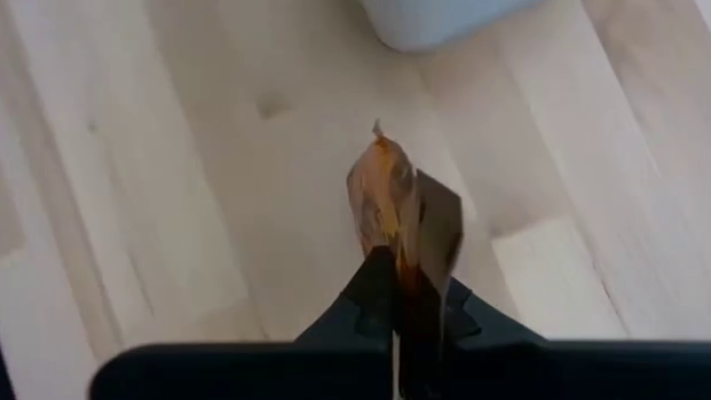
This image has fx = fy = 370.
How far from the camera would you say the spot at x=55, y=169 is (cm)? Leave out the unit.
25.1

Which is closer to where the photo was taken from, the spot at x=229, y=320 or the spot at x=607, y=97?
spot at x=607, y=97

Guess how far the spot at x=136, y=41 is from the lens. Use cm. Leave out the unit.
23.9

Is the spot at x=396, y=136 more distant from the camera than 9 cm? Reply YES or NO.
YES

how about the spot at x=52, y=327, is it farther than 10 cm from the camera
Reply YES or NO.
YES

What distance is the spot at x=322, y=298 from the camera at (cm)? Leave out the unit.
21.7

what is distance between the spot at x=52, y=327 and the spot at x=607, y=97
Use cm. Leave out the unit.
36.8

Give the 3D distance separating the spot at x=229, y=320 and the spot at x=396, y=136. Use cm. Leave out the unit.
14.9

